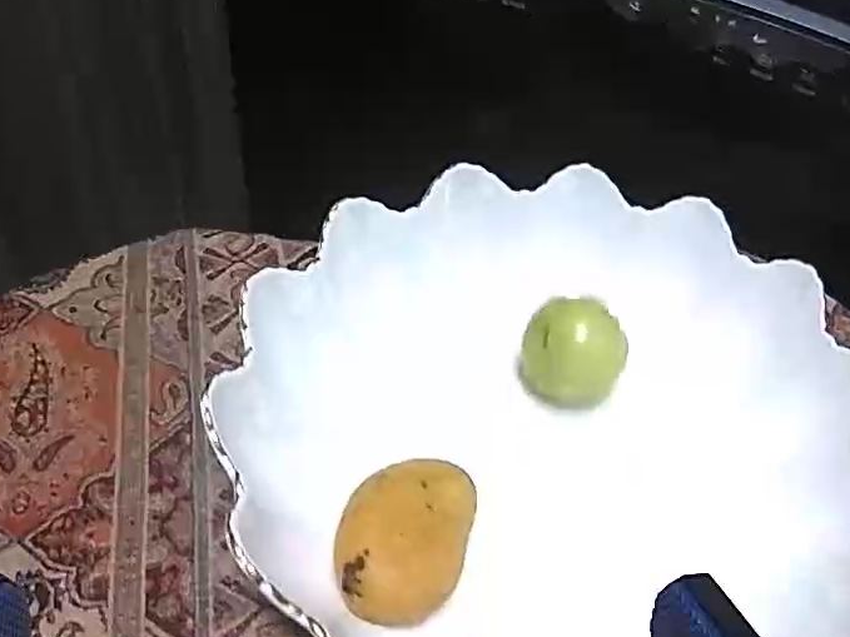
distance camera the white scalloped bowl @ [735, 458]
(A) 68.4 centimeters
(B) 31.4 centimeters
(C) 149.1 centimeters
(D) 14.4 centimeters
(B)
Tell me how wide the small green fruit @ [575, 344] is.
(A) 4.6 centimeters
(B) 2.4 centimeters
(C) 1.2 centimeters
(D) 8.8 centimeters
(A)
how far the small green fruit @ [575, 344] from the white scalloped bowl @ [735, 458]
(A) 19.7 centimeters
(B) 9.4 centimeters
(B)
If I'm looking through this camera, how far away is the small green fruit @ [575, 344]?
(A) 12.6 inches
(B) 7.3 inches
(A)
